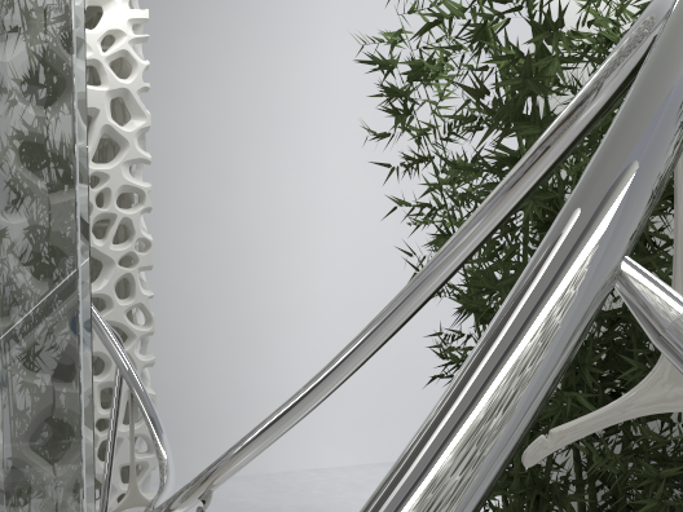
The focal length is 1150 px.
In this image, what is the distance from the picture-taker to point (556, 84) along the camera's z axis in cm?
430

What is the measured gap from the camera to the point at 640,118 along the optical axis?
86 cm

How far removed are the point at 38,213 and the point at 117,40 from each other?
16.3ft

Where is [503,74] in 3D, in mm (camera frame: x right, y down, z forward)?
(641, -713, 4537)

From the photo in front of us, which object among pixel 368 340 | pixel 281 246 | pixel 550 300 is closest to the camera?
pixel 550 300

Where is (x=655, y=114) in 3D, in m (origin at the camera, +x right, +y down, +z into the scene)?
(0.24, -0.11, 0.87)

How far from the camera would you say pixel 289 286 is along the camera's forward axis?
902 centimetres

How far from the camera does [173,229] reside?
341 inches

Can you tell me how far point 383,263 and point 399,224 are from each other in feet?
1.14

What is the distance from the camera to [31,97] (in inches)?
58.5

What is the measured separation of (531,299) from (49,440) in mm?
915

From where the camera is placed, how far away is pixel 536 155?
6.62ft

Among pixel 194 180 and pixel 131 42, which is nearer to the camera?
pixel 131 42

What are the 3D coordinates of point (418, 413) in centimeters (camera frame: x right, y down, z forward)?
(64, 131, 945)

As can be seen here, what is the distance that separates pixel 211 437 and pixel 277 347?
2.83ft

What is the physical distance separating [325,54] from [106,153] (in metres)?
2.81

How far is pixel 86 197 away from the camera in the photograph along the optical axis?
1.51 m

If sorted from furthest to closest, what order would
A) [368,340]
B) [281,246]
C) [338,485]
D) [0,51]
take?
[281,246], [338,485], [368,340], [0,51]

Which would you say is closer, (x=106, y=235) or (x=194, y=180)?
(x=106, y=235)

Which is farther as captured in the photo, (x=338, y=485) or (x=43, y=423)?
(x=338, y=485)

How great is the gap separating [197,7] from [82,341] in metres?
7.56

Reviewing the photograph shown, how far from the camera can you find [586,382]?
156 inches

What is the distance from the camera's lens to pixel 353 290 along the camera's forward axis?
30.3 ft
